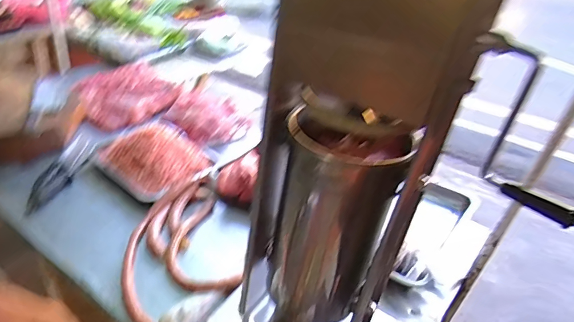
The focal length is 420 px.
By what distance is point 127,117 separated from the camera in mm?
1297

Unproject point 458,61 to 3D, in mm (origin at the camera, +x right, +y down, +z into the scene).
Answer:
(166, -97, 431)

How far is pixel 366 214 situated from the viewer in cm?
52.7

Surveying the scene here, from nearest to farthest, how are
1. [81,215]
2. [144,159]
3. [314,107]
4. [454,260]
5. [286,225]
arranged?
[314,107] → [286,225] → [81,215] → [144,159] → [454,260]

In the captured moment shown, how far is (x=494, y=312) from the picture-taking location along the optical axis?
172.8cm

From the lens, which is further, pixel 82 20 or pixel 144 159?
pixel 82 20

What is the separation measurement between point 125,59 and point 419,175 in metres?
1.481

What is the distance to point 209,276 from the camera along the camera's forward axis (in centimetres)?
92.9

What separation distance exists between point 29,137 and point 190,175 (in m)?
0.426

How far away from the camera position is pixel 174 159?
3.431 ft

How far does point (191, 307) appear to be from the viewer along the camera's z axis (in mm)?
738

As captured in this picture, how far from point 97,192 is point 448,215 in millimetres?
867

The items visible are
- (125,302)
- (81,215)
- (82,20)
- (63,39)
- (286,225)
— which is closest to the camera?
(286,225)

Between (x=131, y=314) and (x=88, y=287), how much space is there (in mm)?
114

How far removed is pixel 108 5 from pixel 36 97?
3.409ft

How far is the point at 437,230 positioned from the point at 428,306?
0.317 m

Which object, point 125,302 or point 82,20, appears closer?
point 125,302

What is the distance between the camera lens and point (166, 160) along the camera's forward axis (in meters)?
1.026

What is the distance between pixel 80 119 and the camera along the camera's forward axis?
4.114ft

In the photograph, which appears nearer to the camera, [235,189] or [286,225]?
[286,225]

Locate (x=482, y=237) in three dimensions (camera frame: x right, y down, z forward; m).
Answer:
(0.471, 0.189, 1.047)

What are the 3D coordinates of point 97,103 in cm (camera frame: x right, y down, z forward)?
(-62.1, -18.9, 132.5)

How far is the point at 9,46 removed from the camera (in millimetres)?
1433
